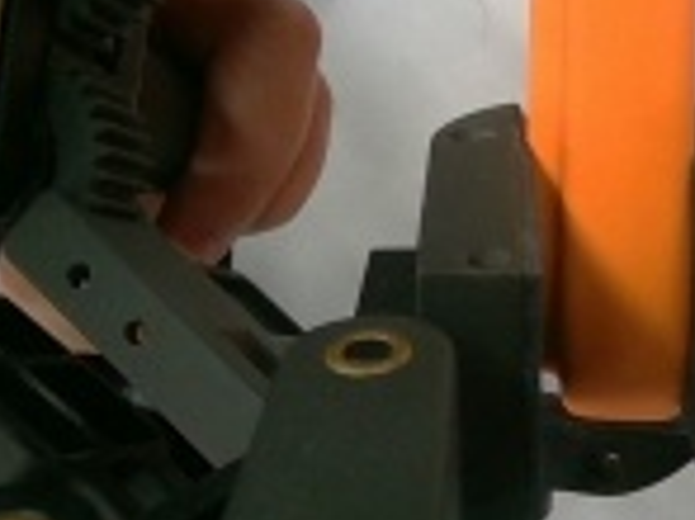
Input: Which is farther away in this picture, the surface at column 323, row 130 or the surface at column 640, row 44?
Output: Farther: the surface at column 323, row 130
Input: Which is farther away in this picture, the surface at column 248, row 59 or the surface at column 40, row 267?
Output: Farther: the surface at column 248, row 59
Input: Which is farther away in this picture, the surface at column 654, row 451 or the surface at column 200, row 281?
Output: Farther: the surface at column 200, row 281
Input: is the camera less than 3.5 cm away from the surface at column 650, row 252
Answer yes or no.
Output: no
Input: Estimate how far the surface at column 654, row 451 lies from the surface at column 640, row 44 in the physical scene. Report lengths in centimetres.
Output: 5.6 cm or so.
